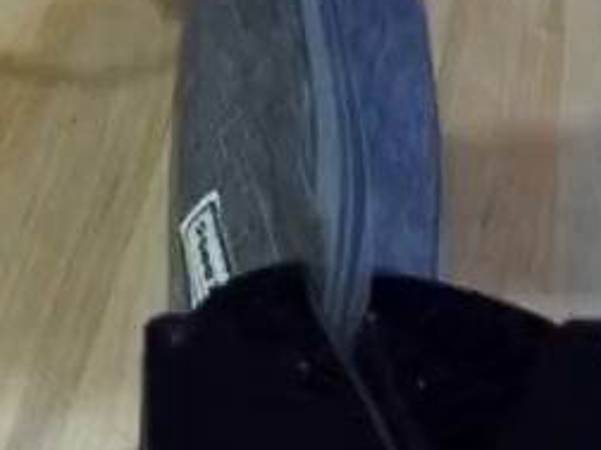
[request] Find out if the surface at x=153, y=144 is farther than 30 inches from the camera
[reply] Nope.
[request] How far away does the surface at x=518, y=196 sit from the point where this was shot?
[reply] 12.8 inches.
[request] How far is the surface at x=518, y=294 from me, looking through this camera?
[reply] 11.9 inches.
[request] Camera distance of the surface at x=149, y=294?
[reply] 11.0 inches.
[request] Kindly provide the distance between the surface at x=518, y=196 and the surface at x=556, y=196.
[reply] 0.5 inches.
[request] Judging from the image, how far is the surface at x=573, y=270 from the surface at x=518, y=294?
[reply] 0.9 inches.
